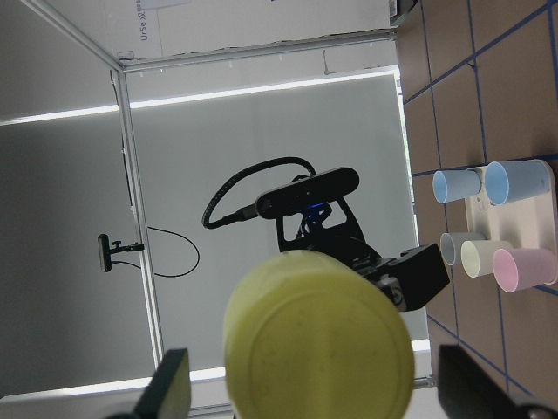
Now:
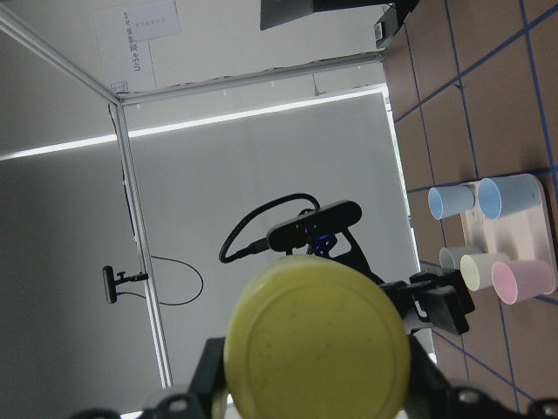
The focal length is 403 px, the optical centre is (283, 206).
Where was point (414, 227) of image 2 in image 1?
[417, 213]
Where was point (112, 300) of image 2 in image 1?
[107, 269]
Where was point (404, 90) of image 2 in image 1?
[416, 70]
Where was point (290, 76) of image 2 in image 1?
[299, 49]
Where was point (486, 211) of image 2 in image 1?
[492, 197]
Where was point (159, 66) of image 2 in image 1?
[166, 36]
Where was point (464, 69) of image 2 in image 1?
[479, 48]
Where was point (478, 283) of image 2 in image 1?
[477, 270]
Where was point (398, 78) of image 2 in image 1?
[411, 57]
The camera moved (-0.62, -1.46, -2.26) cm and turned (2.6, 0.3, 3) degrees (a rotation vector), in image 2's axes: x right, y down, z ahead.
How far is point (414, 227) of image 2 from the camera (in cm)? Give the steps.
Same point in image 1: (417, 213)
Lens distortion: small
Corrected for the turn = (417, 213) rotated by (-2.6, -0.3, -3) degrees = (416, 224)
Parallax in y = 224 - 227 = -3 px, too small to triangulate
Depth ≈ 139.0 cm
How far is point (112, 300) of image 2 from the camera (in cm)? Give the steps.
Same point in image 1: (107, 269)
Lens distortion: small
Corrected for the turn = (107, 269) rotated by (-2.6, -0.3, -3) degrees = (107, 297)
Parallax in x = 107 - 112 = -5 px, too small to triangulate
Depth ≈ 125.8 cm
